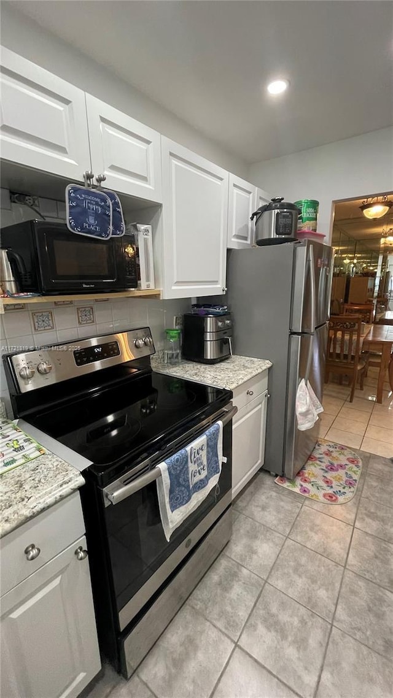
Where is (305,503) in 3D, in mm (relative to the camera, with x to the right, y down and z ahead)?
(707, 1001, 1877)

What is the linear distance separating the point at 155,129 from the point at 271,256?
1.06 metres

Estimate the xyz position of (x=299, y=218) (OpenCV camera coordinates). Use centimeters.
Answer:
(74, -94, 208)

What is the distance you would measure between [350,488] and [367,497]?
11 cm

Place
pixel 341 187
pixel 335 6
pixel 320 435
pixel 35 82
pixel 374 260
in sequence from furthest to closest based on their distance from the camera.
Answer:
1. pixel 374 260
2. pixel 320 435
3. pixel 341 187
4. pixel 335 6
5. pixel 35 82

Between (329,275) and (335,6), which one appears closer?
(335,6)

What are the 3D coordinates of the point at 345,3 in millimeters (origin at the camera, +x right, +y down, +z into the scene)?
(576, -1338, 1119)

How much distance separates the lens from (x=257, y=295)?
191 cm

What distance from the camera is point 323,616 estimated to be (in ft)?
4.10

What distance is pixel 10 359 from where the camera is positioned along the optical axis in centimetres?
114

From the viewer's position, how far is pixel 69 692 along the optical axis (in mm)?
901

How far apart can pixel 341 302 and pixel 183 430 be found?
5.46 meters

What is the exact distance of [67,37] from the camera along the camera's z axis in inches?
50.0

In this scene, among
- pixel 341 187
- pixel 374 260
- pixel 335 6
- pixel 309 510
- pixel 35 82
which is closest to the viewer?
pixel 35 82

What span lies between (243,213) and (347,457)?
6.73ft

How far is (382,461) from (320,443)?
47cm

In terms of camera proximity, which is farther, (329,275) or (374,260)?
(374,260)

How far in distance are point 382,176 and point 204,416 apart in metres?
2.20

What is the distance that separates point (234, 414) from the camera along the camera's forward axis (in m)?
1.51

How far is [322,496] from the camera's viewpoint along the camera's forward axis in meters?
1.93

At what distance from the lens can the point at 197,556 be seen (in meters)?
1.32

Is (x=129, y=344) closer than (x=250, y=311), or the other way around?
(x=129, y=344)

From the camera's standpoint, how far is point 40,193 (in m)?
1.22
